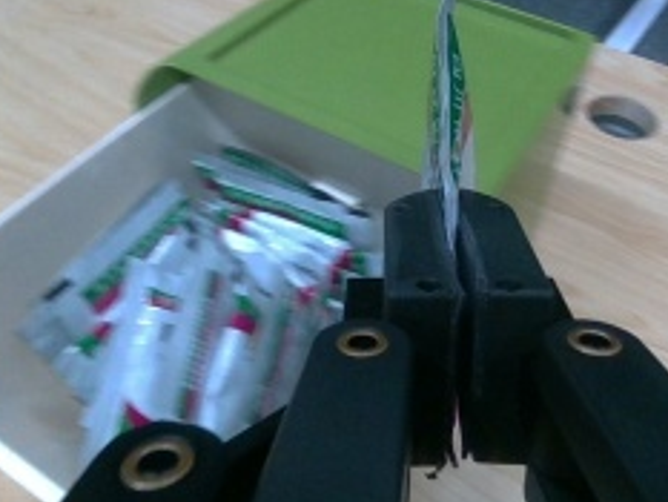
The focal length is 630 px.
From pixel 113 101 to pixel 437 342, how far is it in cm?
41.1

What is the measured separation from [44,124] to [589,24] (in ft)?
5.312

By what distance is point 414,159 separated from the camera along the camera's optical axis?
0.205 meters

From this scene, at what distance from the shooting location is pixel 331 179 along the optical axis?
25.2cm

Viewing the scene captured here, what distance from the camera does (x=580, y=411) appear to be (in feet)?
0.204

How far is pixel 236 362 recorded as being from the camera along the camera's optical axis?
219 millimetres

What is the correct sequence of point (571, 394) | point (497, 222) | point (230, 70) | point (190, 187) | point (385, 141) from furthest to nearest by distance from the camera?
point (190, 187)
point (230, 70)
point (385, 141)
point (497, 222)
point (571, 394)

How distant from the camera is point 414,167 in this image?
0.203 m

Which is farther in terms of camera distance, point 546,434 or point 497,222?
point 497,222

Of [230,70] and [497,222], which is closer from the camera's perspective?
[497,222]

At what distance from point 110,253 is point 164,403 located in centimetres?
6.3

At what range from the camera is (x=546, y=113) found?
0.738 feet

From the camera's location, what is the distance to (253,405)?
212 millimetres

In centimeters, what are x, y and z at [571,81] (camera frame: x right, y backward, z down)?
(9.5, -24.0, -6.8)

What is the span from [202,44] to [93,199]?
74 millimetres

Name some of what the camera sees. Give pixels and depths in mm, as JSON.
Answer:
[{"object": "lid", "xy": [377, 47], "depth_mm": 255}]

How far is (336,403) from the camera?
0.210ft

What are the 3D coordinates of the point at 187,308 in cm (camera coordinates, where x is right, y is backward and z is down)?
(-5.2, -23.2, 2.0)
